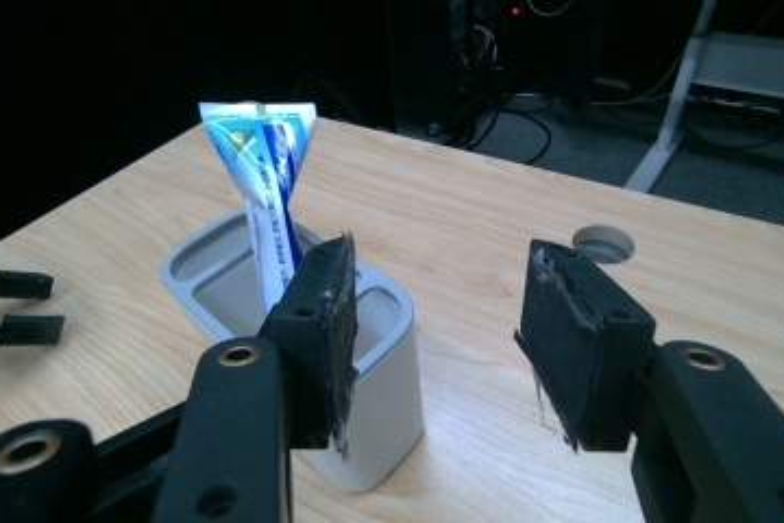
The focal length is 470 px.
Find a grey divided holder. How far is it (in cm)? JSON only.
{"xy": [207, 266], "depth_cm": 27.9}
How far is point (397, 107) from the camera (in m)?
1.603
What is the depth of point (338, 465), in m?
0.243
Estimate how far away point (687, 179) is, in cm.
149.9
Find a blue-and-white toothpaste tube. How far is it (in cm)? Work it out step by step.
Pixel: (260, 134)
Edge pixels: (258, 105), (258, 280)
Span in the image = 280 − 105 = 175 px
Physical span ≈ 9.3 cm
Distance = focal length × physical span ÷ span in the image = 470 × 9.3 ÷ 175 = 25.0 cm
